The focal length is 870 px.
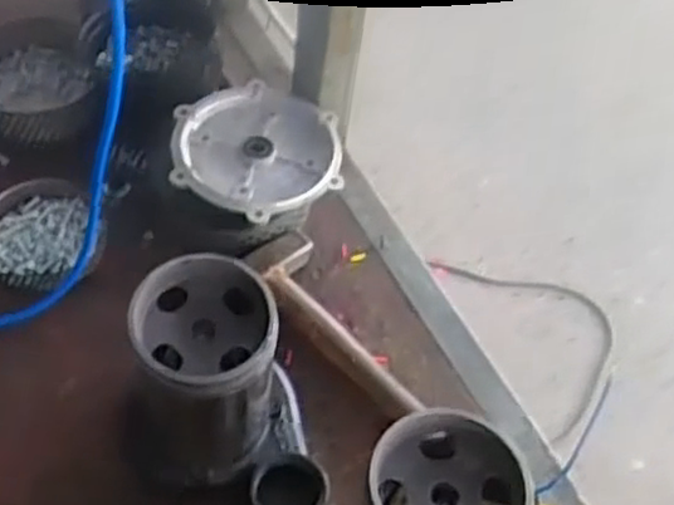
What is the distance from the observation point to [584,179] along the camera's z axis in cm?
188.1

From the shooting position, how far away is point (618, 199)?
184.2 cm

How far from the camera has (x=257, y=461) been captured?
0.602m

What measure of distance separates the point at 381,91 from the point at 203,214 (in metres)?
1.278

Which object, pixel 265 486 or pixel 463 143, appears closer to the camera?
pixel 265 486

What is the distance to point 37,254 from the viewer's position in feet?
2.370

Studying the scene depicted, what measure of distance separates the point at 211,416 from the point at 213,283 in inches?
3.49

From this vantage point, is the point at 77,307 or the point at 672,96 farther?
the point at 672,96

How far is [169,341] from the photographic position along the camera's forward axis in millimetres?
533

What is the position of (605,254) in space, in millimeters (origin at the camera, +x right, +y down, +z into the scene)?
(543, 4, 1781)

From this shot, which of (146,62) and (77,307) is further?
(146,62)

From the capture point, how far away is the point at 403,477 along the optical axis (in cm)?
49.1

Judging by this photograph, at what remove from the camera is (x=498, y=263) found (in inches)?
70.09

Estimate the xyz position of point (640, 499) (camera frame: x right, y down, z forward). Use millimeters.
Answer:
(521, 424, 1512)

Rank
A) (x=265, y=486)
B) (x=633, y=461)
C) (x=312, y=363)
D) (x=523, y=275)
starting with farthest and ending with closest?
(x=523, y=275), (x=633, y=461), (x=312, y=363), (x=265, y=486)

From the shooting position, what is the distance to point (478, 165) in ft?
6.257

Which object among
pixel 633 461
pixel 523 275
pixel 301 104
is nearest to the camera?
pixel 301 104

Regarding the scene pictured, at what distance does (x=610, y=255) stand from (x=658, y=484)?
0.475 metres

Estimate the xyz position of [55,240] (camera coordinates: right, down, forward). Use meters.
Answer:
(-0.240, -0.010, 0.732)

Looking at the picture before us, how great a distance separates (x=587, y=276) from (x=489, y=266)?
19.1 centimetres

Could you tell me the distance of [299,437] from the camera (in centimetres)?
63.0

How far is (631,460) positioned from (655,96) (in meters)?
0.843

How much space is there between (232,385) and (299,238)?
23.5cm
